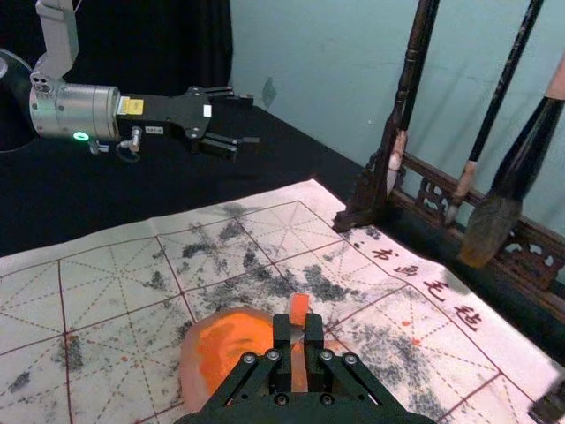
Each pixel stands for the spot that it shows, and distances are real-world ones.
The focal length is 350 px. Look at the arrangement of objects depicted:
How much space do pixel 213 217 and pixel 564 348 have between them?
37.2 centimetres

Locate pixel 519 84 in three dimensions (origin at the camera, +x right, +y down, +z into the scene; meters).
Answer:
(0.253, -0.135, 0.363)

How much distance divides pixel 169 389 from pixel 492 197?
0.28 m

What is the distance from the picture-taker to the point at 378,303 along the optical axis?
31.7 centimetres

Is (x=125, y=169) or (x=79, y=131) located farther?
(x=125, y=169)

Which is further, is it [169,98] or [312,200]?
[312,200]

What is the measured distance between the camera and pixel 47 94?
327mm

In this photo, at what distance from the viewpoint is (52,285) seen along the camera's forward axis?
1.064ft

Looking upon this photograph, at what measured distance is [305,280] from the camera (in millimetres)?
351

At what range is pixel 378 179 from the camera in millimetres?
403

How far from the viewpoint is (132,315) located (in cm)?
30.4

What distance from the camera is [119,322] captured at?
0.972 ft

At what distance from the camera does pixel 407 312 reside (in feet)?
1.01

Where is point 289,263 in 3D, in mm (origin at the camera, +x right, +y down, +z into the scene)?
(9, 55, 370)

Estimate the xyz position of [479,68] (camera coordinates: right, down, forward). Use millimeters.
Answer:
(229, -165, 395)

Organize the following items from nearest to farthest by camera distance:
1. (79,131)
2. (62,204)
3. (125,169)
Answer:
(79,131), (62,204), (125,169)

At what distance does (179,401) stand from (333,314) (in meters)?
0.14

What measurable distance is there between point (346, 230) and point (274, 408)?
33.9 centimetres

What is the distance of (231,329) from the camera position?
0.917 feet

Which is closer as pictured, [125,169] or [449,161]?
[449,161]

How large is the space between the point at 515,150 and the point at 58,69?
15.00 inches

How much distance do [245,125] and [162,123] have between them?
38.5cm

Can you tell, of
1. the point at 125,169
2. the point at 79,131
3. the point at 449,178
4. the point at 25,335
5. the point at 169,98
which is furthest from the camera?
the point at 125,169
